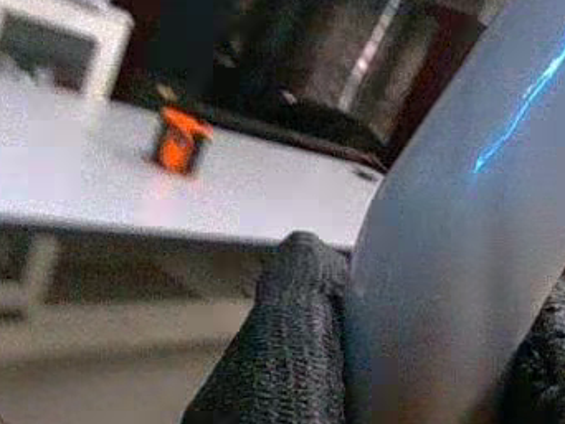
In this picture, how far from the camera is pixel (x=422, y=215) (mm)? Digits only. 69
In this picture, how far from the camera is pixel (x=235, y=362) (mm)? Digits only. 66
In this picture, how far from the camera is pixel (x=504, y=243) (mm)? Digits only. 67
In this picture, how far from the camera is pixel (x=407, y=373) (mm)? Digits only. 70
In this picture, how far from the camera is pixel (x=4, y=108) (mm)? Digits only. 958
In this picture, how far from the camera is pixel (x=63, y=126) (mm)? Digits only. 987
